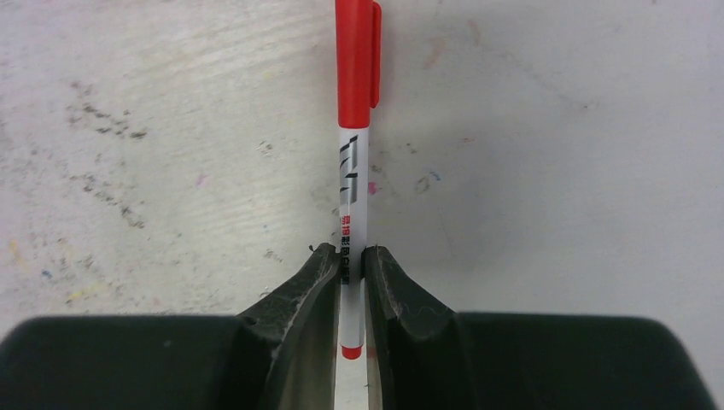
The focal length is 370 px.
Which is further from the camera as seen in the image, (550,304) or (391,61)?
(550,304)

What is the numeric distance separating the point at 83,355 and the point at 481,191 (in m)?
0.144

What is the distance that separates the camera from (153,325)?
0.031 meters

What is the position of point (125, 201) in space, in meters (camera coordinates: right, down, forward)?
(-0.097, -0.001, 0.152)

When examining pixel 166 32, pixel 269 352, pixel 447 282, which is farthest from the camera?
pixel 447 282

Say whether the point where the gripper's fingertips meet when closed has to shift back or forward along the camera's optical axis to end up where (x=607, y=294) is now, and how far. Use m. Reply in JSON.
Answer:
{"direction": "forward", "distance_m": 0.022}

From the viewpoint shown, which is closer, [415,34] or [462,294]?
[415,34]

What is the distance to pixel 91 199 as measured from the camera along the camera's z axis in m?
0.151

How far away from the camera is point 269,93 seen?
13.8 cm

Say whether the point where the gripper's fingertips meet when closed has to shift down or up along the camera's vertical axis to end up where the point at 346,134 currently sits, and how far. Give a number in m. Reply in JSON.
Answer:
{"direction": "up", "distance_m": 0.042}

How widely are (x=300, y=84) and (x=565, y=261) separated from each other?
0.137m

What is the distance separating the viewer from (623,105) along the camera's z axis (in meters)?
0.141

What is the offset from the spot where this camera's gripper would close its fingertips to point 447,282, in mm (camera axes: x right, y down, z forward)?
(43, 17, 18)

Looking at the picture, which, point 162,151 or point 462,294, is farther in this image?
point 462,294

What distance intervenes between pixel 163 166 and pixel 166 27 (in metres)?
0.051

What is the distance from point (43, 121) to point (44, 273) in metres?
0.070

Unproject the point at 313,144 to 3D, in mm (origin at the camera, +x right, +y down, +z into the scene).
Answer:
(-18, -23, 145)

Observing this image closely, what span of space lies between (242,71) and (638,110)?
0.494ft

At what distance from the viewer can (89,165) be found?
0.146 m

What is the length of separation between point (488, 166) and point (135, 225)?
0.488ft

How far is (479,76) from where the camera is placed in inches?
5.37

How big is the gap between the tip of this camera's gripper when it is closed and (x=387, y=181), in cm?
3.1

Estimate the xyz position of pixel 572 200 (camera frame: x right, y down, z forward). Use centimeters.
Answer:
(8.9, -0.2, 15.4)

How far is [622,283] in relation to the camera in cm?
16.9

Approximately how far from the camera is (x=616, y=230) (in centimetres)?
15.9

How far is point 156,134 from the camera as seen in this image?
14.2 cm

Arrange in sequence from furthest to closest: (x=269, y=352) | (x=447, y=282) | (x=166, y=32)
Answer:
(x=447, y=282), (x=166, y=32), (x=269, y=352)
